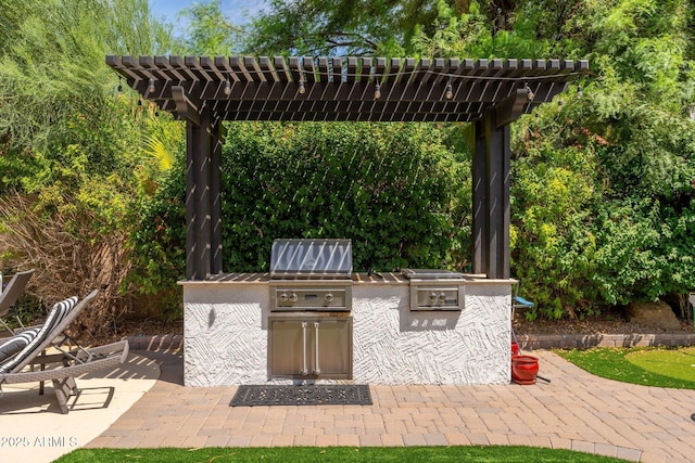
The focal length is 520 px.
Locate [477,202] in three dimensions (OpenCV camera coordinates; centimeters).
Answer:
(161, -36, 645)

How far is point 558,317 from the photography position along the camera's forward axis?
23.9 ft

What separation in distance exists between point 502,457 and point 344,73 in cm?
365

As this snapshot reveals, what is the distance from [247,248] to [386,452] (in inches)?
155

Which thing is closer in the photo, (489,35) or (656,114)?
(656,114)

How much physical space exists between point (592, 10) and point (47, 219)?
362 inches

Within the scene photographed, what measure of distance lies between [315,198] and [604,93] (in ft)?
14.6

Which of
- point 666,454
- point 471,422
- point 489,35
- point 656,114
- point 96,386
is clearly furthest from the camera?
point 489,35

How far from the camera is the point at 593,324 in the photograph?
25.2 ft

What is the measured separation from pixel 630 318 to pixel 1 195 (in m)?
9.79

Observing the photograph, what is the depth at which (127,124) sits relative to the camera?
27.1 feet

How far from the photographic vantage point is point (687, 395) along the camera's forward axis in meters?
5.04

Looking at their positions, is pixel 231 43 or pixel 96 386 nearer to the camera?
pixel 96 386

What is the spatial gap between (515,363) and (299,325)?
2.30m

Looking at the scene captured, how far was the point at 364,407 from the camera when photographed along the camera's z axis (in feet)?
15.4

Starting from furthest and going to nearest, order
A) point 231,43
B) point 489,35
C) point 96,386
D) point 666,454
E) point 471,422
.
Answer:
point 231,43
point 489,35
point 96,386
point 471,422
point 666,454

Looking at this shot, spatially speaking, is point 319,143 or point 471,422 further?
point 319,143

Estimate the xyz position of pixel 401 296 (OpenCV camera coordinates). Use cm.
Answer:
(56, 68, 540)

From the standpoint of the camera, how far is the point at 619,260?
278 inches

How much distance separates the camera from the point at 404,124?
7293mm

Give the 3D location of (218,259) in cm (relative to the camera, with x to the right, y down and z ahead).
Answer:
(-158, 35, 638)

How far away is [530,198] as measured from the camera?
702 centimetres

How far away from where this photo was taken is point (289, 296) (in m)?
5.26
